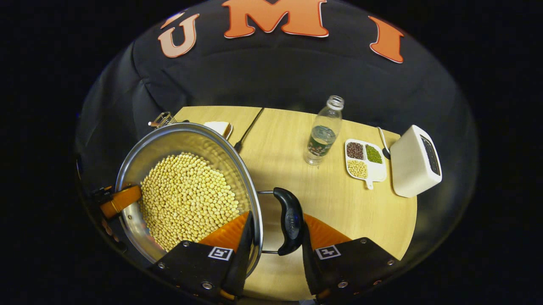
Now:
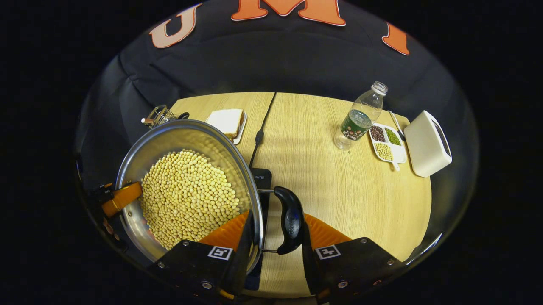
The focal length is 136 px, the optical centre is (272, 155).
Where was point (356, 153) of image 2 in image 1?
[326, 169]
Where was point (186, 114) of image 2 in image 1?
[187, 121]
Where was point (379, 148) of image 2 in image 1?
[353, 165]
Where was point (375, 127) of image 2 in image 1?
[354, 144]
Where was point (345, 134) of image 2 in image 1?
[309, 149]
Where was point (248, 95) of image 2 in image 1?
[239, 109]
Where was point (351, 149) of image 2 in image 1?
[320, 165]
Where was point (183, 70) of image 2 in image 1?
[188, 81]
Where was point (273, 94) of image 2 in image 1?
[260, 109]
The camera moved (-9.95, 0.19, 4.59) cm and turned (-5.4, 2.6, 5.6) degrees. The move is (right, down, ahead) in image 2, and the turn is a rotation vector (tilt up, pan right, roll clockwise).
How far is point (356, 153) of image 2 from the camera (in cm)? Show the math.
Match in image 1: (326, 169)
Lens distortion: too large to triangulate
Estimated depth ≈ 33.8 cm
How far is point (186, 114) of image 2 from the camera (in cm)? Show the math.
Match in image 1: (187, 121)
Lens distortion: too large to triangulate
Estimated depth ≈ 45.9 cm
